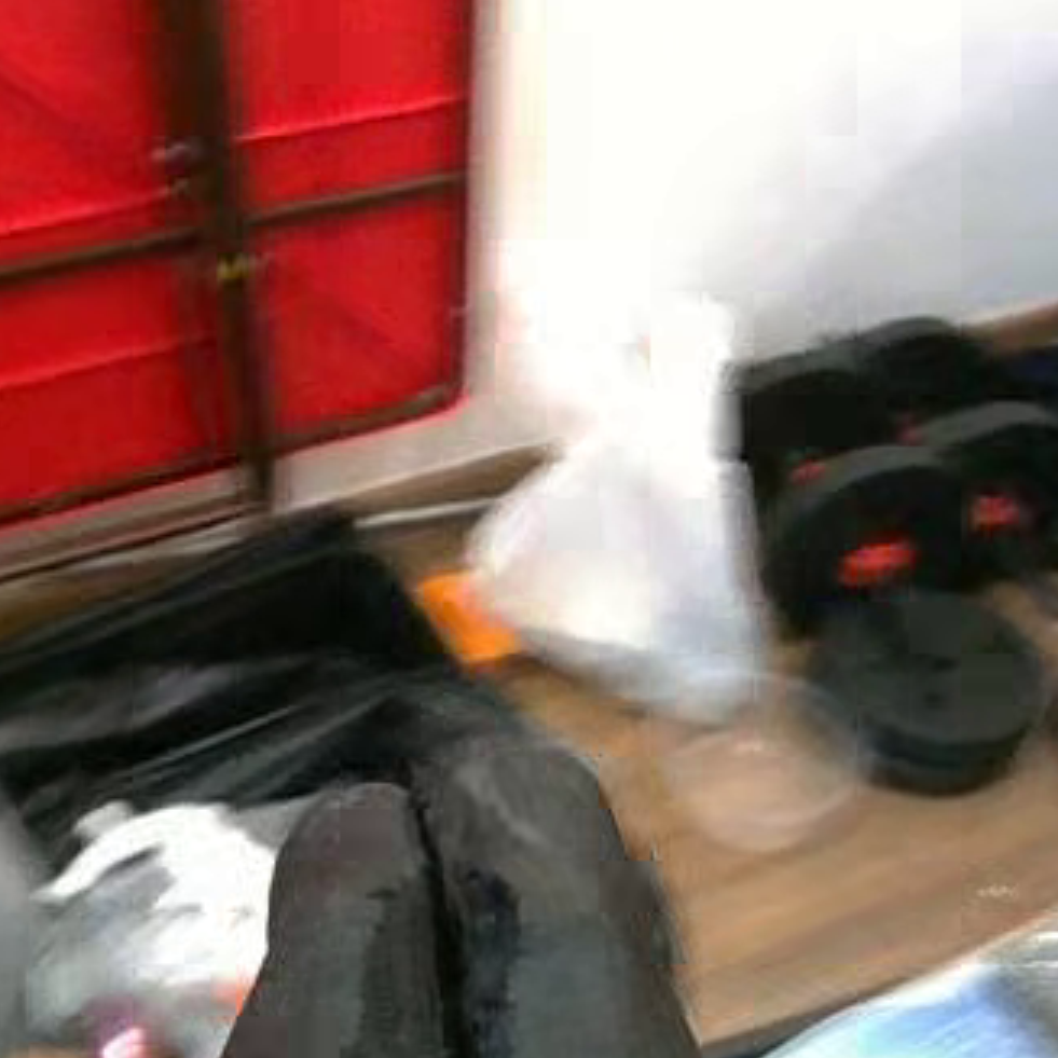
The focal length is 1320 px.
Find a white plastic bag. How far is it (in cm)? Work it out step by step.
Location: (616, 554)
Edge pixels: (476, 530), (744, 505)
Apparent span = √((744 - 476)² + (530 - 505)²) = 269 px
Actual span ≈ 23.7 cm
Distance from the camera = focal length × actual span / apparent span = 1320 × 23.7 / 269 = 116.3 cm
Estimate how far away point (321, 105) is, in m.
1.011
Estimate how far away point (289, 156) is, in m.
1.027
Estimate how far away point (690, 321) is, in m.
1.158
